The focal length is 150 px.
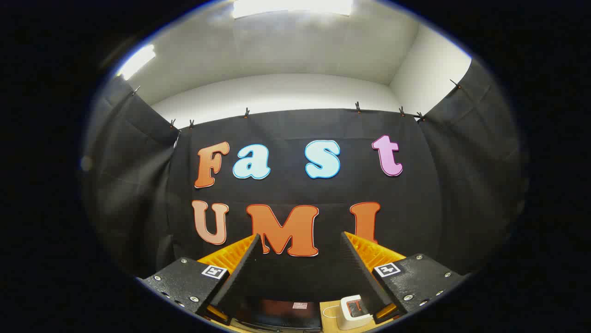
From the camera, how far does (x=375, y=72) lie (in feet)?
6.120

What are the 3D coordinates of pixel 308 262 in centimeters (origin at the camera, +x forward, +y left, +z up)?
(56.6, -3.6, -45.8)

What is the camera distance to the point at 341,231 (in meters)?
0.604

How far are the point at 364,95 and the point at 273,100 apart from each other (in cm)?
135.8

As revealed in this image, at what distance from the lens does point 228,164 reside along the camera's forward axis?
79.5cm

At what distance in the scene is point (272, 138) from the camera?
2.721ft

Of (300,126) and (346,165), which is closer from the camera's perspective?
(346,165)

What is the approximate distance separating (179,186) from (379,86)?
3.185 metres

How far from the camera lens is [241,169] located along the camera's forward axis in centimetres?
77.0

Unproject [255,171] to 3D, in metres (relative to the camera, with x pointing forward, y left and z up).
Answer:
(0.755, 0.232, 0.005)

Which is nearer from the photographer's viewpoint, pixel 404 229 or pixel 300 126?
pixel 404 229

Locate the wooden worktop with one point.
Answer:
(330, 319)

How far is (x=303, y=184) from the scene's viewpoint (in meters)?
0.703

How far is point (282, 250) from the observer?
0.593m

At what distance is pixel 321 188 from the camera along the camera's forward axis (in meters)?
0.688

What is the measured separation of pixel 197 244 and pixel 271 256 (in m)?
0.478

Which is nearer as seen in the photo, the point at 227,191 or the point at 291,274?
the point at 291,274

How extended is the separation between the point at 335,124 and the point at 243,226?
2.659ft
